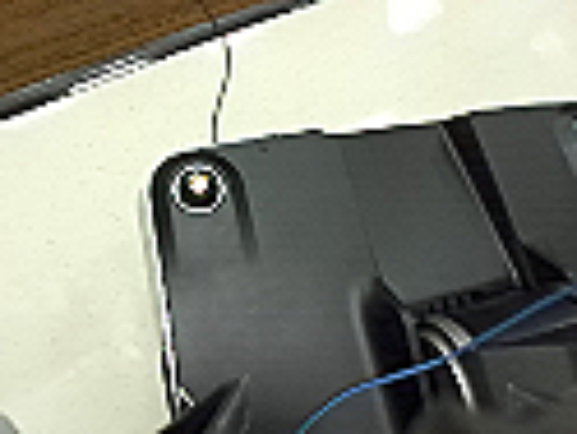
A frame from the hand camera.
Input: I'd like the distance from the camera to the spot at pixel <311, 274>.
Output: It's about 0.445 m away.
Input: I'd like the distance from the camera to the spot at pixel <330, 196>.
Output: It's about 0.475 m away.
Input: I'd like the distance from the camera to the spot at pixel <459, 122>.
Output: It's about 0.563 m away.
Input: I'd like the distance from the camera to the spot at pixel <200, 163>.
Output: It's about 0.459 m away.
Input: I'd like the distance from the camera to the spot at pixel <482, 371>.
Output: It's about 0.332 m away.
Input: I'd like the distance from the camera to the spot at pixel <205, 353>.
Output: It's about 0.414 m away.
